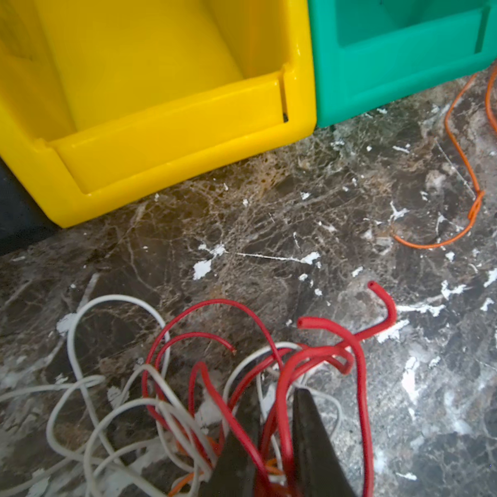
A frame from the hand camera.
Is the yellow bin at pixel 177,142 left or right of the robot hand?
left
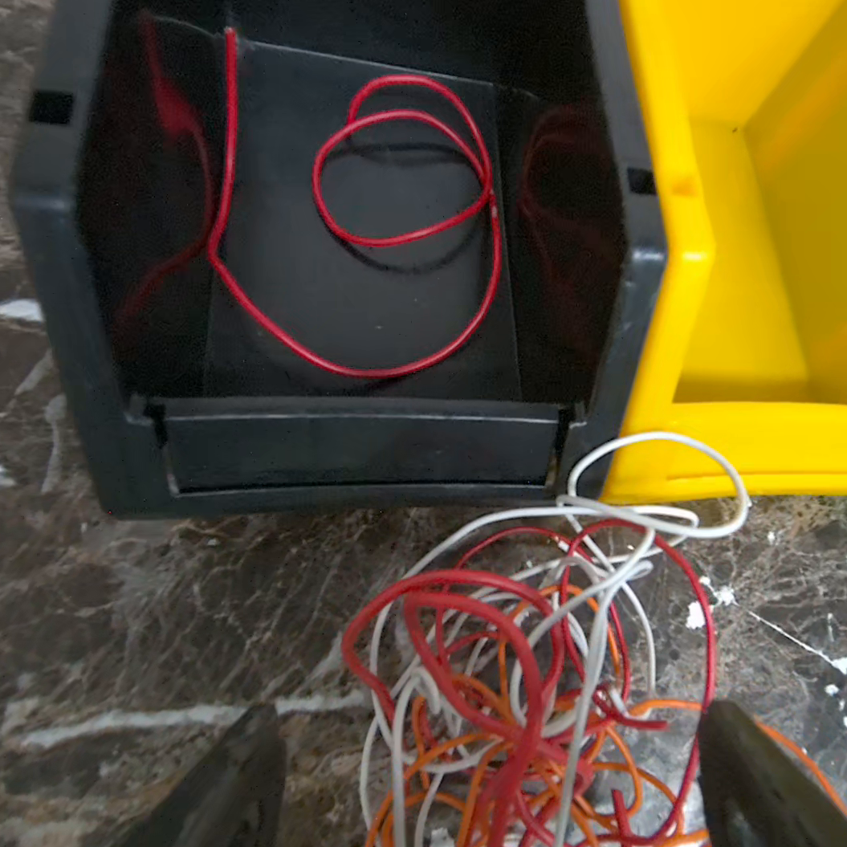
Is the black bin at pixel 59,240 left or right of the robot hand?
left
